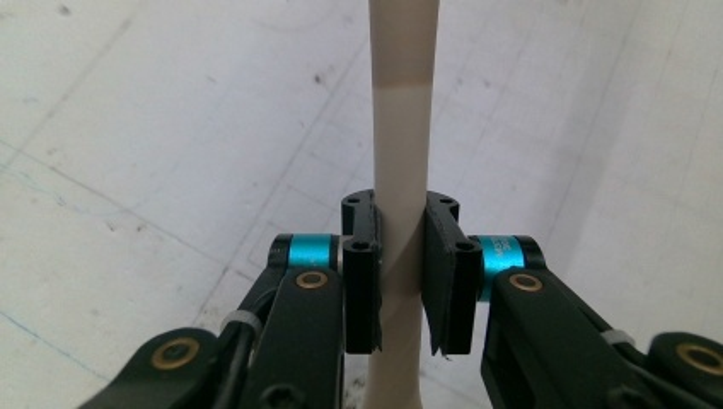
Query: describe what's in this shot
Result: A black two-jaw gripper with bright blue joint parts is closed around a smooth off-white shaft, above a pale surface with faint lines and dark specks.
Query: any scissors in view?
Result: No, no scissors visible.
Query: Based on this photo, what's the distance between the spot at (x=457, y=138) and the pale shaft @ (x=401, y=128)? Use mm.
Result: 107
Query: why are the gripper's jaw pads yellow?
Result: They aren't yellow, they're black.
